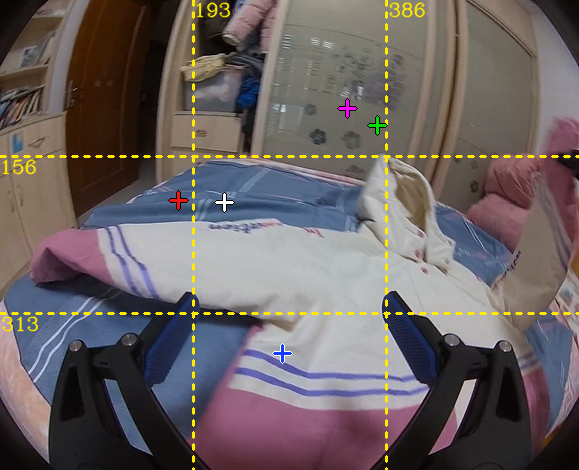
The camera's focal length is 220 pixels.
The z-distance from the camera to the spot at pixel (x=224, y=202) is 45.0 cm.
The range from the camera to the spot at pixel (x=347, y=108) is 91.9 cm.
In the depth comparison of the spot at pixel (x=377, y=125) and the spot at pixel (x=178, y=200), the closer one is the spot at pixel (x=178, y=200).
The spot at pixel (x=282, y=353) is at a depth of 19.1 cm.
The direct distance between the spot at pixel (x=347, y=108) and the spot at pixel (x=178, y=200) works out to 86.4 cm.
